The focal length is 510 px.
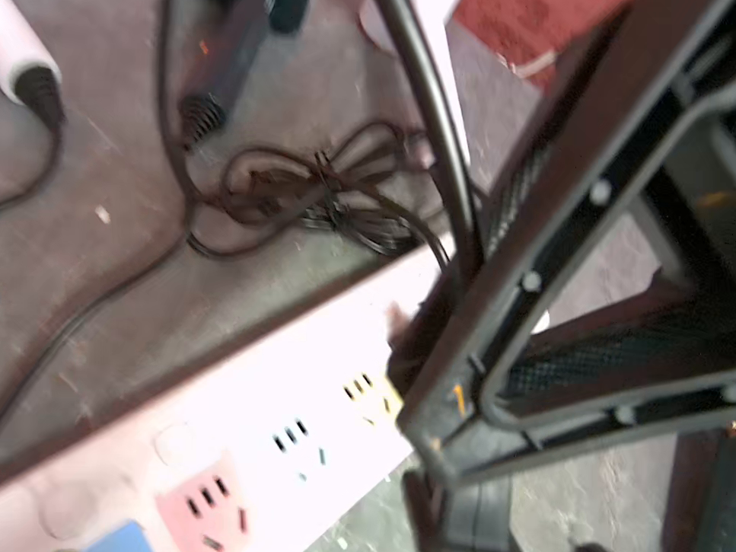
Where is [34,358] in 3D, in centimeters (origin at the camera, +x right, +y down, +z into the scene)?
(-15.1, 3.5, 21.9)

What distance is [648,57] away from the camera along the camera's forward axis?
80 mm

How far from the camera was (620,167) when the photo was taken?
3.23 inches

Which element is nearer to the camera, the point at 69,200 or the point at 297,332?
the point at 297,332

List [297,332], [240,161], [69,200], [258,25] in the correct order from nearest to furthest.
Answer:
[297,332], [69,200], [240,161], [258,25]

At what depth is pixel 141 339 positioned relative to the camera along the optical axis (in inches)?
9.59

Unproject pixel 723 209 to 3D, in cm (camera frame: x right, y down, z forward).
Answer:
(5.6, -1.0, 8.7)

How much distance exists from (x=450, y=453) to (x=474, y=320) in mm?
23

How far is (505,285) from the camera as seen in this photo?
8.7 cm

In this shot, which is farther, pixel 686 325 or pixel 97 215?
pixel 97 215

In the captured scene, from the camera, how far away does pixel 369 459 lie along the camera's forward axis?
22.8 cm

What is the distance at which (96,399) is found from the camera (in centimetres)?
22.0

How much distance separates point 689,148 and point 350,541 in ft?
0.684

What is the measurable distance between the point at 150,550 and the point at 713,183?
0.190m

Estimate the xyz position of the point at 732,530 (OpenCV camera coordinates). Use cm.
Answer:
(19.5, 12.9, 29.3)

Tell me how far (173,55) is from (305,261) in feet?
0.600

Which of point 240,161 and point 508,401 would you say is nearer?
point 508,401

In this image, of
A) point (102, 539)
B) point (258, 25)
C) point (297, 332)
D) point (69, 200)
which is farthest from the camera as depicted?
point (258, 25)

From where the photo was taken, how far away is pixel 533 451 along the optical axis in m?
0.092

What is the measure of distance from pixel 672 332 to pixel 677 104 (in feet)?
0.128

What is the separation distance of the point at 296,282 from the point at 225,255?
0.143 feet

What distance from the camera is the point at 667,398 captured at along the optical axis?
0.090 meters

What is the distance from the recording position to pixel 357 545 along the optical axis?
235 mm
